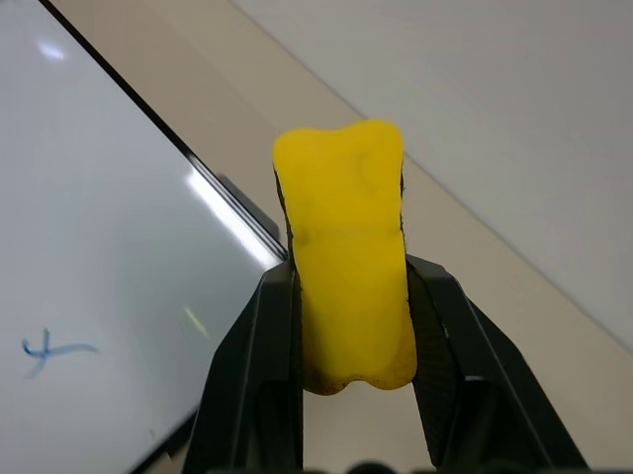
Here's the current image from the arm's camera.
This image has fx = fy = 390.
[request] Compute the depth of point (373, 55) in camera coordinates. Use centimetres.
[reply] 35.9 cm
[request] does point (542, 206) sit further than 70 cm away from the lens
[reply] no
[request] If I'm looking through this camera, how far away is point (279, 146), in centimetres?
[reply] 9.6 cm
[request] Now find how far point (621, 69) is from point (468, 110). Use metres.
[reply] 0.106 m
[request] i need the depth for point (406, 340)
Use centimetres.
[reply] 8.3 cm
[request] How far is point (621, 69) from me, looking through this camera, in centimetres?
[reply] 23.4 cm
